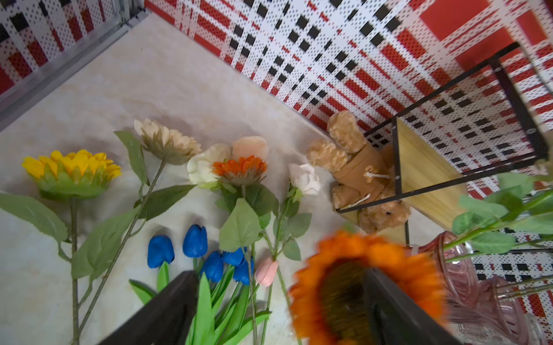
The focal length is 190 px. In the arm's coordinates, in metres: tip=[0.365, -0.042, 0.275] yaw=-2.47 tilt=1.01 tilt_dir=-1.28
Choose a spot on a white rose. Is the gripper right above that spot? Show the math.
White rose: at (304, 178)
Spot straight below the gripper: (193, 272)
Error right in the image ~ 0.184 m
Error up in the image ~ 0.165 m
Image right, in the arm's axes = (cos(yaw), sin(yaw)) = (cos(-2.47), sin(-2.47)) = (-0.783, -0.622)
Image up, in the arm's axes = (-sin(yaw), cos(yaw)) = (0.622, -0.783)
Move = error right * image right + error up * image up = 0.184 * (-0.783, -0.622) + 0.165 * (0.622, -0.783) = (-0.041, -0.244) m
Goal = tip + move = (0.365, -0.042) + (-0.041, -0.244) = (0.324, -0.286) m
Distance to move = sqrt((-0.041)**2 + (-0.244)**2) = 0.247 m
Lined up (within 0.02 m)? 0.247 >= 0.02, so no
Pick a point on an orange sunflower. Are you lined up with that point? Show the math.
Orange sunflower: at (244, 171)
Spot straight below the gripper: (193, 272)
Error right in the image ~ 0.040 m
Error up in the image ~ 0.136 m
Image right, in the arm's axes = (cos(yaw), sin(yaw)) = (cos(-2.47), sin(-2.47)) = (-0.783, -0.622)
Image up, in the arm's axes = (-sin(yaw), cos(yaw)) = (0.622, -0.783)
Move = error right * image right + error up * image up = 0.040 * (-0.783, -0.622) + 0.136 * (0.622, -0.783) = (0.053, -0.131) m
Goal = tip + move = (0.365, -0.042) + (0.053, -0.131) = (0.418, -0.173) m
Distance to move = sqrt(0.053**2 + (-0.131)**2) = 0.141 m
Lined up (within 0.02 m)? 0.141 >= 0.02, so no
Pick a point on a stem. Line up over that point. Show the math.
Stem: at (127, 235)
Spot straight below the gripper: (193, 272)
Error right in the image ~ -0.094 m
Error up in the image ~ 0.044 m
Image right, in the arm's axes = (cos(yaw), sin(yaw)) = (cos(-2.47), sin(-2.47)) = (-0.783, -0.622)
Image up, in the arm's axes = (-sin(yaw), cos(yaw)) = (0.622, -0.783)
Move = error right * image right + error up * image up = -0.094 * (-0.783, -0.622) + 0.044 * (0.622, -0.783) = (0.101, 0.024) m
Goal = tip + move = (0.365, -0.042) + (0.101, 0.024) = (0.466, -0.018) m
Distance to move = sqrt(0.101**2 + 0.024**2) = 0.104 m
Lined up before moving (within 0.02 m)? 0.104 >= 0.02, so no
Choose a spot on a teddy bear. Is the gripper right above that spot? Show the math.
Teddy bear: at (358, 167)
Spot straight below the gripper: (193, 272)
Error right in the image ~ 0.315 m
Error up in the image ~ 0.207 m
Image right, in the arm's axes = (cos(yaw), sin(yaw)) = (cos(-2.47), sin(-2.47)) = (-0.783, -0.622)
Image up, in the arm's axes = (-sin(yaw), cos(yaw)) = (0.622, -0.783)
Move = error right * image right + error up * image up = 0.315 * (-0.783, -0.622) + 0.207 * (0.622, -0.783) = (-0.118, -0.358) m
Goal = tip + move = (0.365, -0.042) + (-0.118, -0.358) = (0.247, -0.400) m
Distance to move = sqrt((-0.118)**2 + (-0.358)**2) = 0.377 m
Lined up (within 0.02 m)? 0.377 >= 0.02, so no
